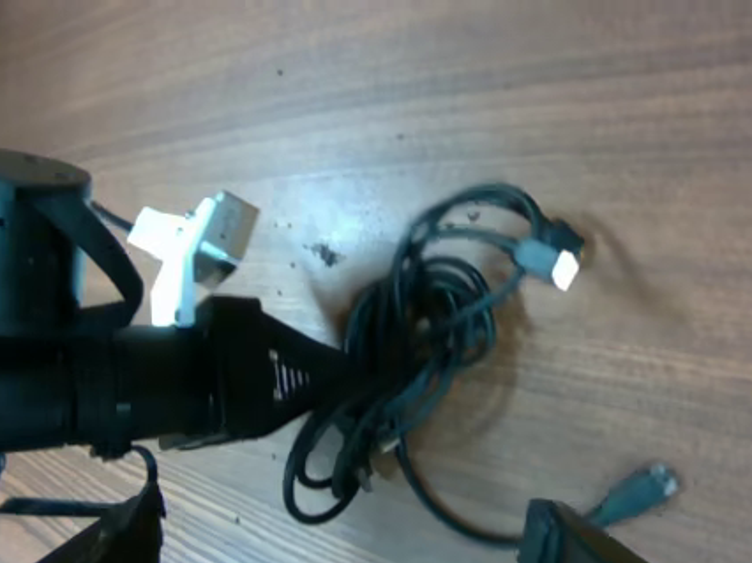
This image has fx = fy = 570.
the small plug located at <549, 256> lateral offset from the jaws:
0.098 m to the right
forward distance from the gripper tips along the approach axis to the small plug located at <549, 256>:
0.200 m
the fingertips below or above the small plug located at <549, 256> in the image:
below
